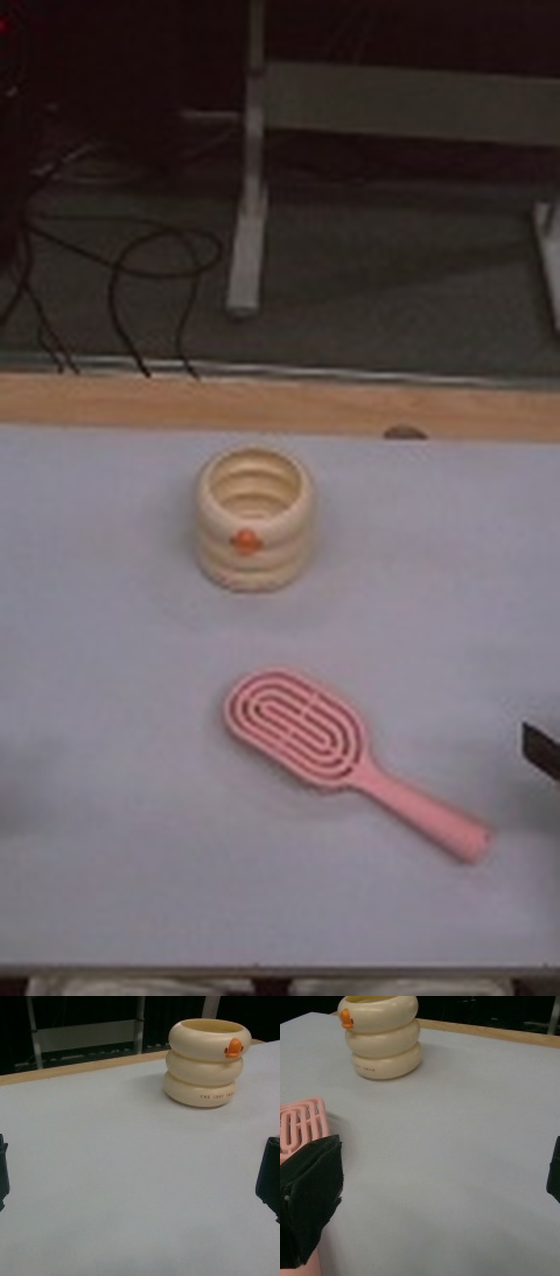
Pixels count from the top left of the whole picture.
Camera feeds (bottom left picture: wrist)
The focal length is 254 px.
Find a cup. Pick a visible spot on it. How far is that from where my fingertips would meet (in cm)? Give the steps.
Where the fingertips would meet: pixel (130, 1153), depth ≈ 11.4 cm
Cup: pixel (207, 1062), depth ≈ 31.2 cm
Ahead = object depth - fingertip depth = 31.2 - 11.4 = 19.8 cm
Right of the fingertips ≈ 11.2 cm
Down from the fingertips ≈ -10.0 cm
Total distance = √(ahead² + right² + down²) = √(19.8² + 11.2² + (-10.0)²) = 24.8 cm
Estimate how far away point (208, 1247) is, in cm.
18.7
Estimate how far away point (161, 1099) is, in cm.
37.2
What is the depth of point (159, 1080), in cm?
42.8
